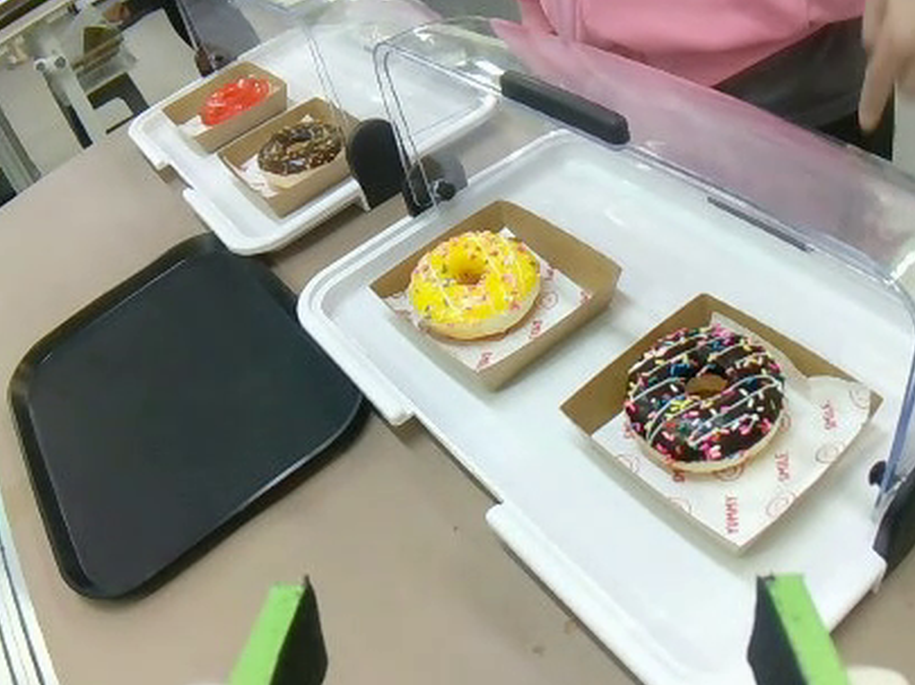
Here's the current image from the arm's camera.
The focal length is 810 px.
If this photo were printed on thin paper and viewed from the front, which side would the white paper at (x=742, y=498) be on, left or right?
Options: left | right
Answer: right
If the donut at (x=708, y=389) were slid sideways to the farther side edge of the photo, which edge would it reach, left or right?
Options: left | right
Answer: left
